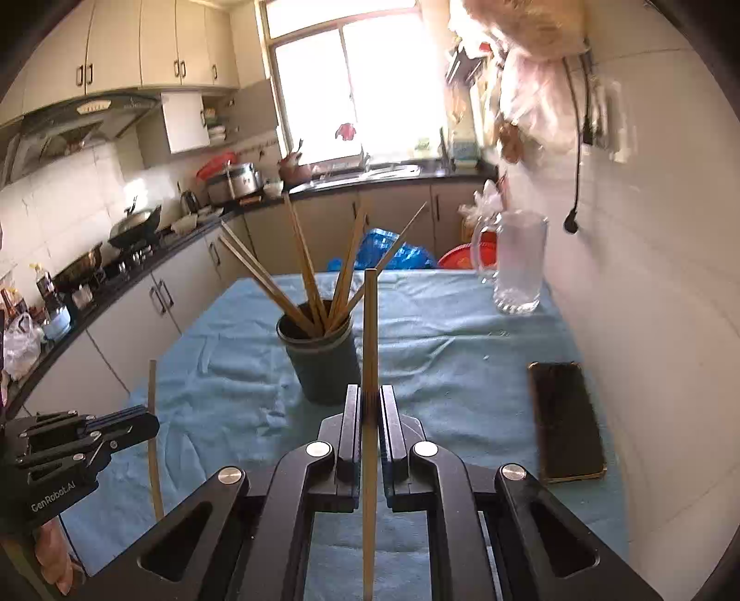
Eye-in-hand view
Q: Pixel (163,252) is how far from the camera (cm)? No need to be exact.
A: 104 centimetres
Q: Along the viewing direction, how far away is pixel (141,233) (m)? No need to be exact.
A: 1.02 metres
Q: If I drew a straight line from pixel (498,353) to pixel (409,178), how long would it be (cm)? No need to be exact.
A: 116 centimetres
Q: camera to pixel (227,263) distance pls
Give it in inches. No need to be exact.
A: 56 inches
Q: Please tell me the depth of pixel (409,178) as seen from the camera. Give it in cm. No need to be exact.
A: 125 centimetres
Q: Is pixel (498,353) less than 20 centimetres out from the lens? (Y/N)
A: N
